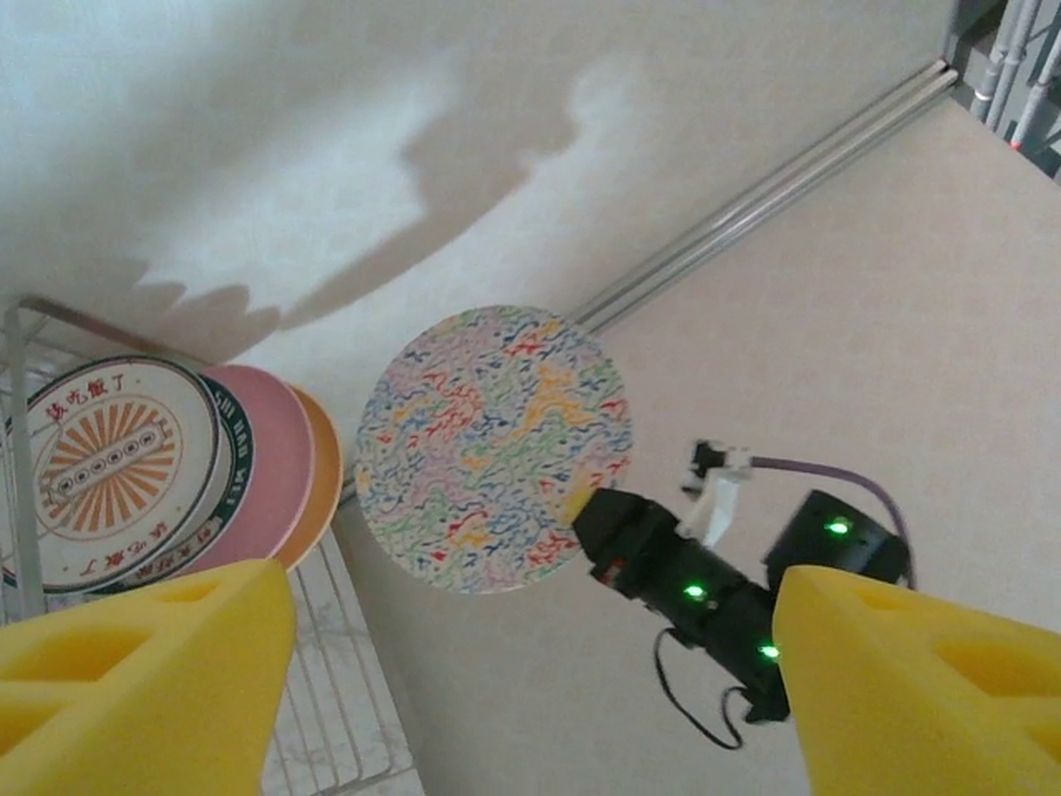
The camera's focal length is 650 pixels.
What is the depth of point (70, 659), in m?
0.07
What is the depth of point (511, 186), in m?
0.61
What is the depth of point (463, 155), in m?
0.55
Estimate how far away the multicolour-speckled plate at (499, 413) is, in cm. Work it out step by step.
Physical span ≈ 25.2 cm
Edge pixels: (411, 571), (569, 322)
Span in pixels = sqrt((569 - 411)^2 + (571 - 322)^2) = 295 px
Depth = focal length * physical span / span in pixels = 650 * 25.2 / 295 = 55.5 cm
